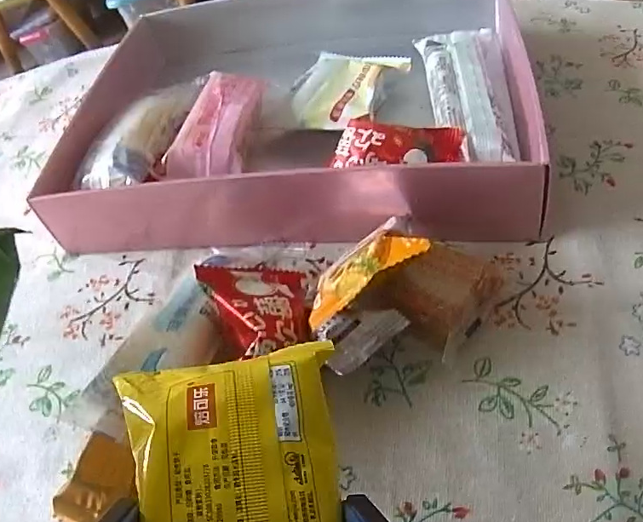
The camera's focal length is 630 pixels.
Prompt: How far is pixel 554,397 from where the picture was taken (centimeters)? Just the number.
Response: 22.9

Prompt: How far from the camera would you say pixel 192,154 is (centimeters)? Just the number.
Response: 32.5

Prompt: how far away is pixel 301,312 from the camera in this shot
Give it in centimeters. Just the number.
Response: 24.6

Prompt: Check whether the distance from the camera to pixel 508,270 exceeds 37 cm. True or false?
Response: false

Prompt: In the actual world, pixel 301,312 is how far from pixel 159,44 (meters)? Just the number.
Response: 0.289

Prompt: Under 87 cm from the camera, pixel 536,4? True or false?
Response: true

